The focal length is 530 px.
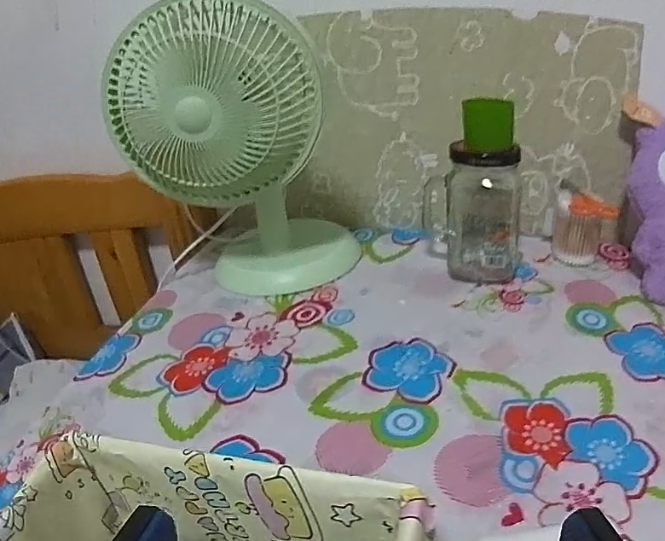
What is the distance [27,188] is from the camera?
0.792 m

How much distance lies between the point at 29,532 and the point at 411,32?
59.8 centimetres

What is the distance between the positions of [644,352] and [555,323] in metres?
0.090

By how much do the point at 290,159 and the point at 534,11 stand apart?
0.331 meters

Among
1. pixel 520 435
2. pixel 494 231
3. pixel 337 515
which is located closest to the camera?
pixel 337 515

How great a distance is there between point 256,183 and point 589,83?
15.47 inches

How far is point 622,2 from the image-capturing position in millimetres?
477

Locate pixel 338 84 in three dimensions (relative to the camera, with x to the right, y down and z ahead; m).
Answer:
(0.004, -0.232, 0.628)

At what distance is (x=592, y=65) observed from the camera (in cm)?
52.4

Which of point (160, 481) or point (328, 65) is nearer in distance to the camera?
point (160, 481)

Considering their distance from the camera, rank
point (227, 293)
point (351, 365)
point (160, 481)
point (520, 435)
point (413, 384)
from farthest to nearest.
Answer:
point (227, 293)
point (351, 365)
point (413, 384)
point (520, 435)
point (160, 481)

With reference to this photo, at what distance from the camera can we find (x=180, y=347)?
1.625ft

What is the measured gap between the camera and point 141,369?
0.471 metres

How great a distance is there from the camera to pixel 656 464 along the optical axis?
0.292 meters

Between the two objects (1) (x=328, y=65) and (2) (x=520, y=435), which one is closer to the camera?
(2) (x=520, y=435)

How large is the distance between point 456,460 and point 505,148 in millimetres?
303

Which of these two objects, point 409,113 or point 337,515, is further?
point 409,113

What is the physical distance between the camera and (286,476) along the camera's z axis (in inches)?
8.39

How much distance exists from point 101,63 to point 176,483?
26.55 inches

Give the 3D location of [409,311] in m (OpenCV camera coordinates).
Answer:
(0.074, 0.039, 0.500)

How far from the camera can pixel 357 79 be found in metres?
0.618

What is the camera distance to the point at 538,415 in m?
0.354

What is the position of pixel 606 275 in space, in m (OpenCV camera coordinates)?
(0.303, -0.005, 0.529)
